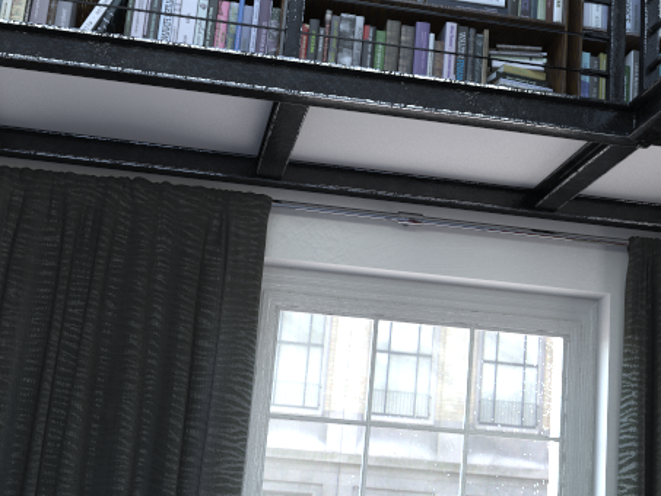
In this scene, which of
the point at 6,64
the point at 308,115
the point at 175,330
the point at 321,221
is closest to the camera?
the point at 6,64

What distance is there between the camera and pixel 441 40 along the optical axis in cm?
405

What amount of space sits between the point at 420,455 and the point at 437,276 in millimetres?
567

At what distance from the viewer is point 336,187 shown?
159 inches

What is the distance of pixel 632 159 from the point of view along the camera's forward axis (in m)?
3.72

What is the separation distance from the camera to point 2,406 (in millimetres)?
3757

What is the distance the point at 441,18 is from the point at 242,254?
98 centimetres

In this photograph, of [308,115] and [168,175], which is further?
[168,175]

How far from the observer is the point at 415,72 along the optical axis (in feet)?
13.0

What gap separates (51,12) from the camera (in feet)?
12.6

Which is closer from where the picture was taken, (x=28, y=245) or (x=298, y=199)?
(x=28, y=245)

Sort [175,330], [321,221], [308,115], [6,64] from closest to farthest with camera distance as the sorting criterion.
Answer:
[6,64]
[308,115]
[175,330]
[321,221]

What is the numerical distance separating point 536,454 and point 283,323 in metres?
0.92

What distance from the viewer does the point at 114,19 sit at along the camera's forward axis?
3.92 m

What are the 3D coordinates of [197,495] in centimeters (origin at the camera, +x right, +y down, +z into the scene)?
(-37, 70, 377)

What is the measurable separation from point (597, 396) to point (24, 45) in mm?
2156

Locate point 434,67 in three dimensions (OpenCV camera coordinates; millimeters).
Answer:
(321, -559, 3975)

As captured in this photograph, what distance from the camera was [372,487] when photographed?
4.11 m

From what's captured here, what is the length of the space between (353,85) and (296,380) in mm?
1238

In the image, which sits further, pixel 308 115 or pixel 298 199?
pixel 298 199

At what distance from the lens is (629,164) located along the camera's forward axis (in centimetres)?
376

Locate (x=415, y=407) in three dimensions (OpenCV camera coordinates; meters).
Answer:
(0.27, 0.51, 4.17)

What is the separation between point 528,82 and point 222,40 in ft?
3.16
